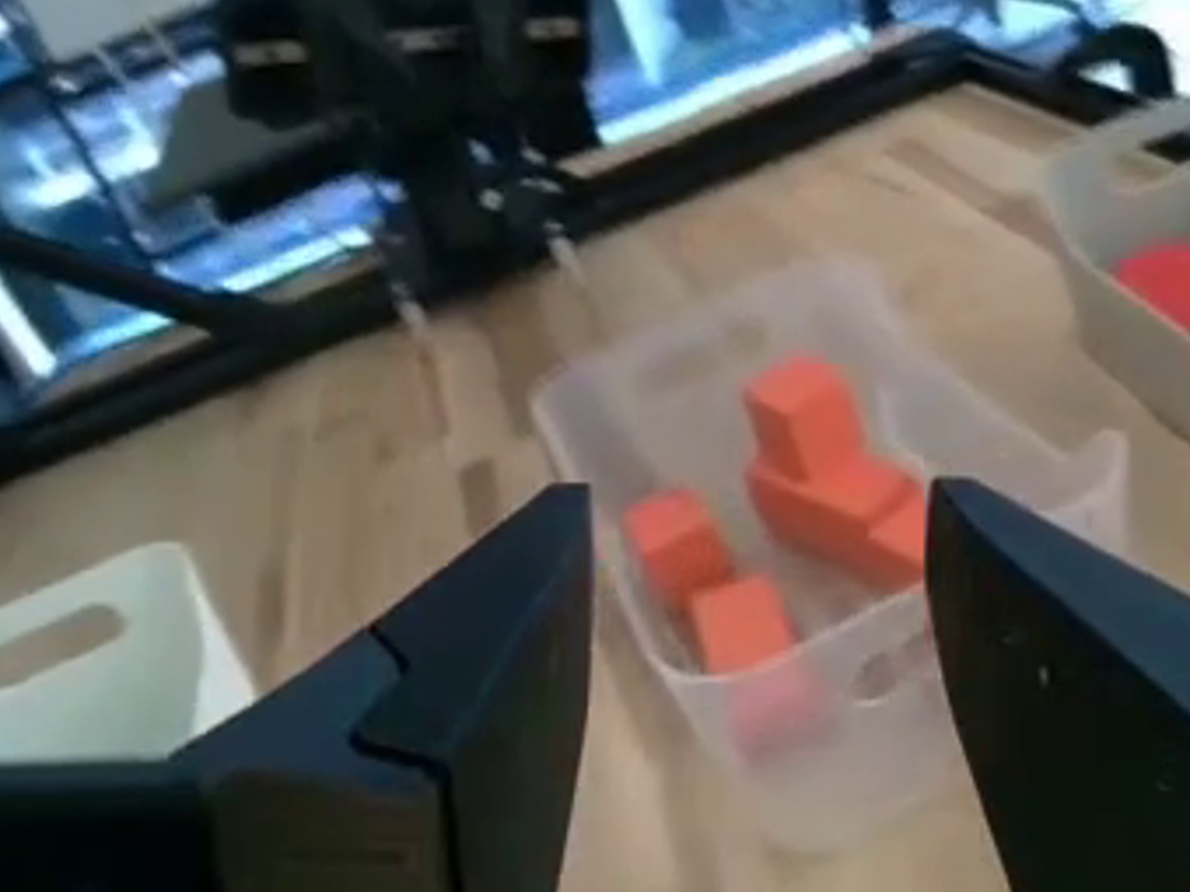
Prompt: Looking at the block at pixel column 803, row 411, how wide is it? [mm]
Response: about 37mm

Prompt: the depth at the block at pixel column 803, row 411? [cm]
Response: about 39.3cm

